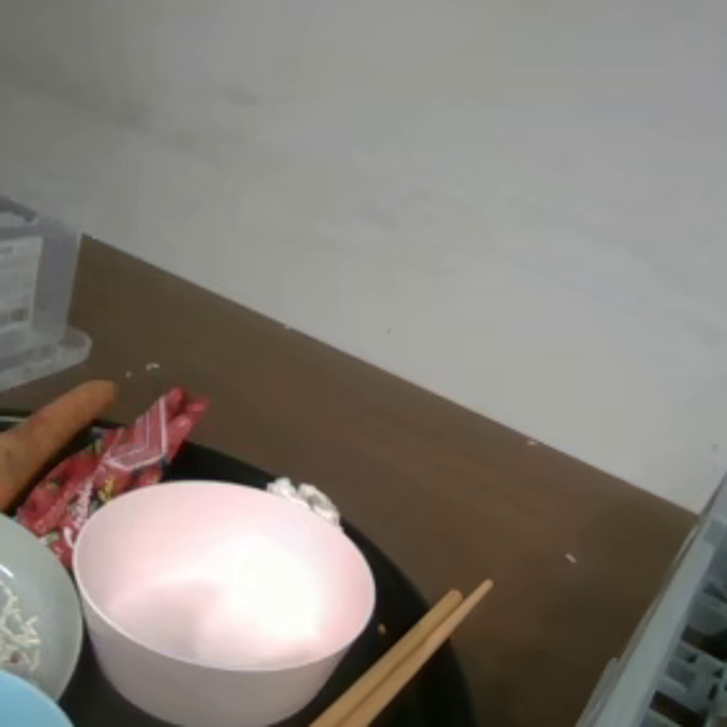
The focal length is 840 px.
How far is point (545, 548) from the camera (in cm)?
51.6
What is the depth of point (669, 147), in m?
0.56
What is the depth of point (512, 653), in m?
0.41
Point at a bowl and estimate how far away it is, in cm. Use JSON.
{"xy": [222, 581], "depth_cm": 38.6}
